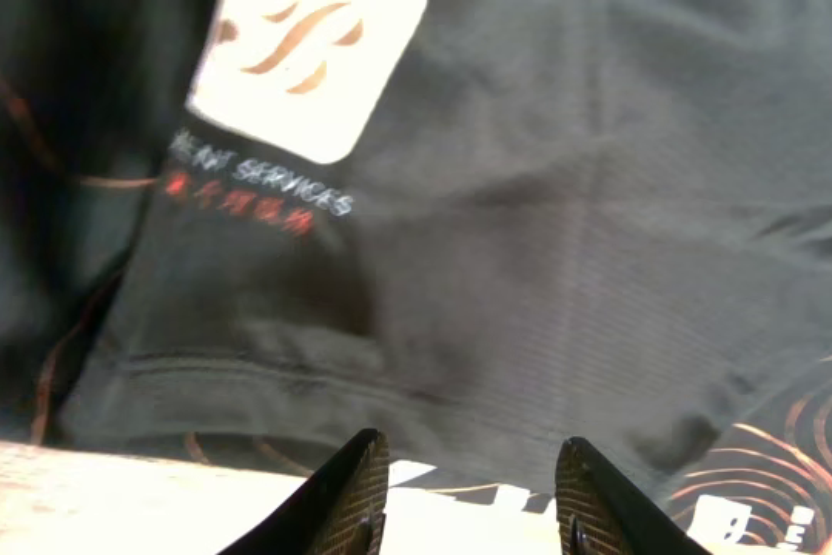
Query: Which way should you move, and how far in each direction, so you point directly at the fabric at (x=637, y=205)?
Result: Right: 4.1 centimetres and up: 3.3 centimetres
Query: Robot, how far forward along the approach axis is the fabric at (x=637, y=205) from your fingertips?
Result: 5.0 centimetres
